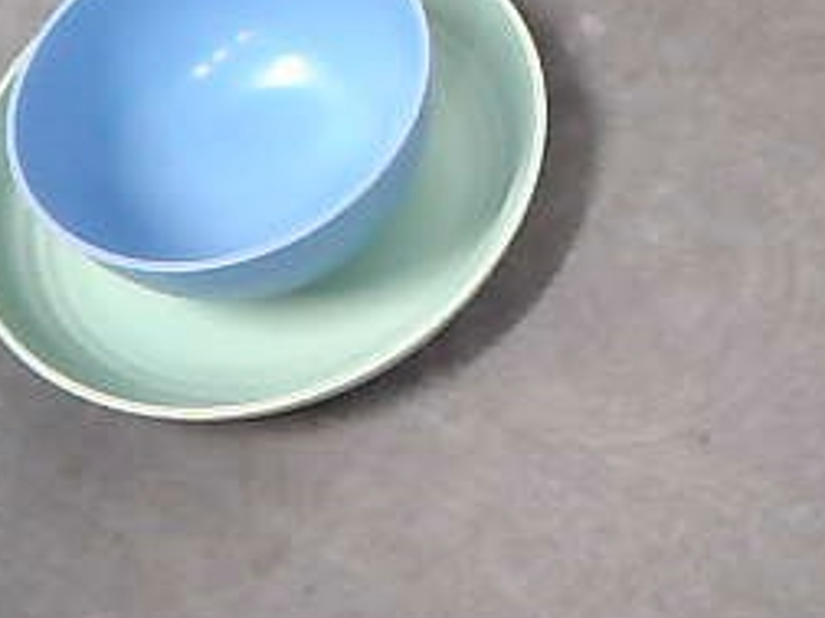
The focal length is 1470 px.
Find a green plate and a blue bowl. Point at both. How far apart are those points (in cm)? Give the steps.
Green plate: at (126, 344), depth: about 47.5 cm
Blue bowl: at (220, 99), depth: about 50.4 cm
Difference across the image: about 8.9 cm
Depth difference = 50.4 - 47.5 = 2.9 cm
Distance = sqrt(difference across the image^2 + depth difference^2) = sqrt(8.9^2 + 2.9^2) = 9.4 cm
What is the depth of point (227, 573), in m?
0.443
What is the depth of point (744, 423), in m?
0.433
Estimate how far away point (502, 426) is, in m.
0.447
